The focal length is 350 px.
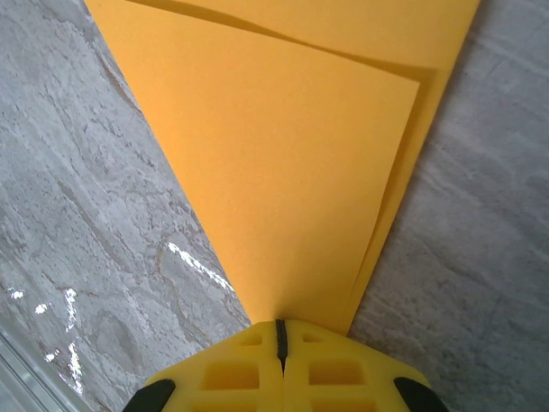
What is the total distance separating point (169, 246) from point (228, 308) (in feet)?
0.090

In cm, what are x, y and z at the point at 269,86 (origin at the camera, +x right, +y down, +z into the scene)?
(-0.1, -2.5, 7.3)

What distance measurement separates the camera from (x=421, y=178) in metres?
0.064

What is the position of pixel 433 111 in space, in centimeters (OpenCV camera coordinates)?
(2.7, -1.6, 5.9)

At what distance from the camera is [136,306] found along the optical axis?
0.438 ft

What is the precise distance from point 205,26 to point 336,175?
0.043 meters

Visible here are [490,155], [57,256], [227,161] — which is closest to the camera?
[490,155]

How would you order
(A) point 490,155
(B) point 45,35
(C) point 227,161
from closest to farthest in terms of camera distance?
(A) point 490,155, (C) point 227,161, (B) point 45,35

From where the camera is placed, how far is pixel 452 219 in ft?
0.208

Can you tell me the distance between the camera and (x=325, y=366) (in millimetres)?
70

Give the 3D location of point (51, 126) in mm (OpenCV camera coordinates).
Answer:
(-82, -29, 129)

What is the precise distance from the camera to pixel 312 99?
69 millimetres

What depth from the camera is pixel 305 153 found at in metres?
0.073

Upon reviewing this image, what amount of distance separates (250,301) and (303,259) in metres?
0.024

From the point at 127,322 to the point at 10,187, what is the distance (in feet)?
0.289

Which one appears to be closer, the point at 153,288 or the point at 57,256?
the point at 153,288

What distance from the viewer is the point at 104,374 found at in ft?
0.555

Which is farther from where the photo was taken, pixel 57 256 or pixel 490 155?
pixel 57 256

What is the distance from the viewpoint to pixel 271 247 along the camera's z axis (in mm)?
86

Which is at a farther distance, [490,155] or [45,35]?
[45,35]

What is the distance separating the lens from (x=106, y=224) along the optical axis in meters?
0.128

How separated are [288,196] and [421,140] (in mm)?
30

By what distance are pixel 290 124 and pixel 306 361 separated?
0.048m
